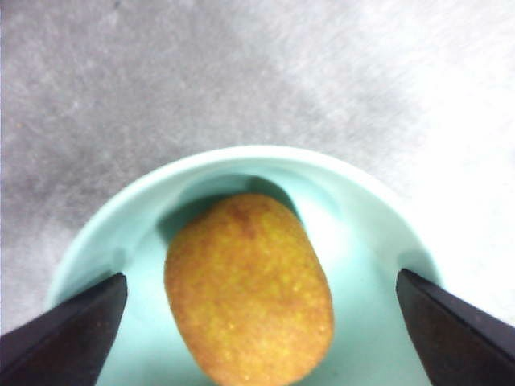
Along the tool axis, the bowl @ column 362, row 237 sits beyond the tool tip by 3 cm.
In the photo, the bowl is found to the right of the gripper.
